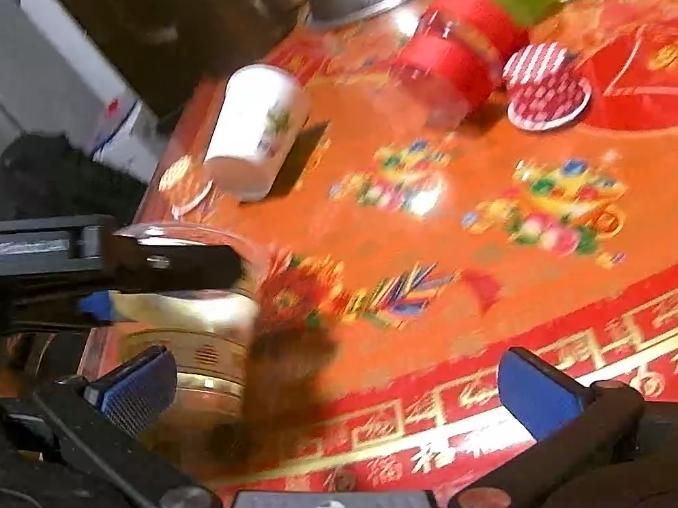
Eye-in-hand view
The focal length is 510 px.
1. For the red-banded jar to end up at the white mug, does it shift right or left?
left
2. Is the white mug too wide for the jaws at an opening of 80 mm? Write 1 for yes and 0 for no.
0
3. In this wrist photo, which way must the small red-patterned cup be shifted sideways to sit at the horizontal centre?
left
